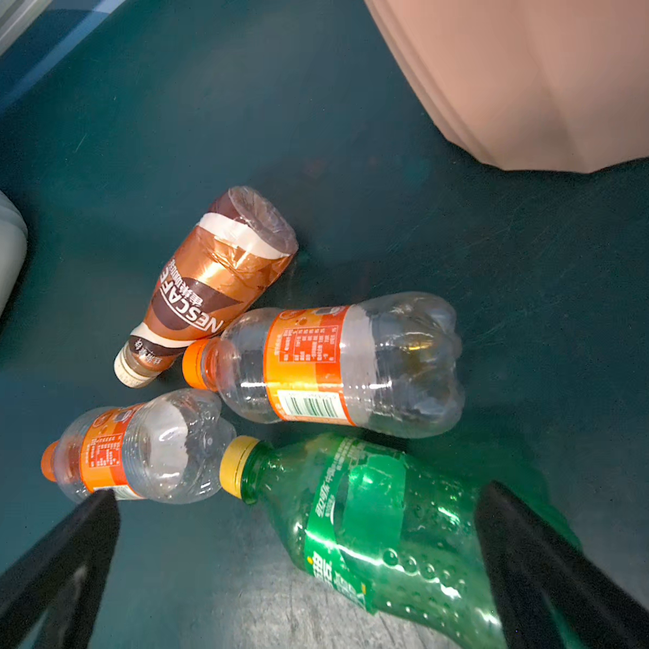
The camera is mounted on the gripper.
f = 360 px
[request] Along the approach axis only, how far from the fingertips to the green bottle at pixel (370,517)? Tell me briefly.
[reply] Roughly 34 millimetres ahead of the tips.
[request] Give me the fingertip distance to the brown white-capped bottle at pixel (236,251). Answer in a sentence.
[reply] The gap is 135 millimetres.
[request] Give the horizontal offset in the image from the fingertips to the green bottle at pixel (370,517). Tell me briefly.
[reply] From here, 37 millimetres to the right.
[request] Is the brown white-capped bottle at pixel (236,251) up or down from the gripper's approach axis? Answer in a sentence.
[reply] Go up.
